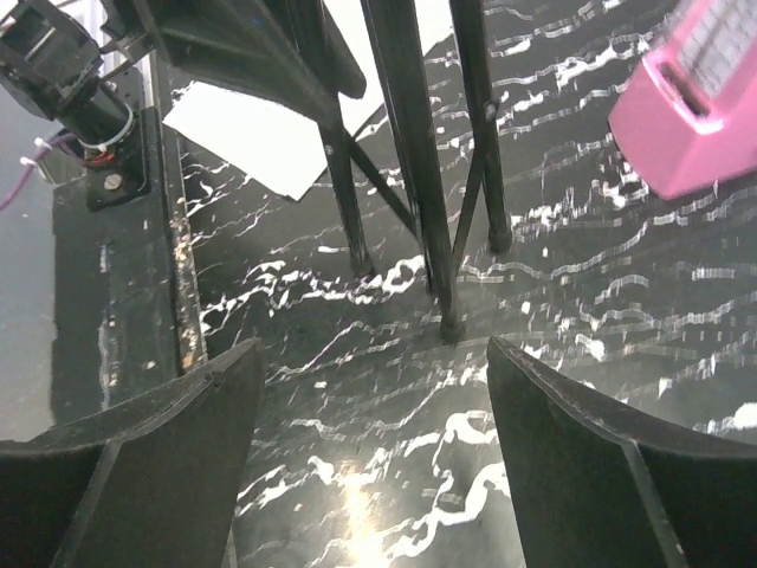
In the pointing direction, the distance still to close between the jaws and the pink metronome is 0.21 meters.
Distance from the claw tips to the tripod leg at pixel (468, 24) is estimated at 0.14 meters.
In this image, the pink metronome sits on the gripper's right.
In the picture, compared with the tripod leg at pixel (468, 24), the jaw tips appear lower.
